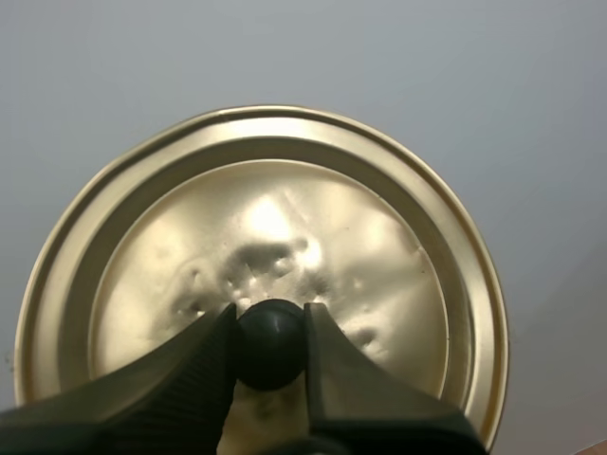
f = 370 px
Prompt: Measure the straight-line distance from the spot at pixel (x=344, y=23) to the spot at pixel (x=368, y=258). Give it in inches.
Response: 8.1 in

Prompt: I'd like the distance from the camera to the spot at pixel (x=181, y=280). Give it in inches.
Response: 5.4 in

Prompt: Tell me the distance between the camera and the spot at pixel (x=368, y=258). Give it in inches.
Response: 5.6 in

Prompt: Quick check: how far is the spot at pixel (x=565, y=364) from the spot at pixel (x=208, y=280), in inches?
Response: 19.6 in

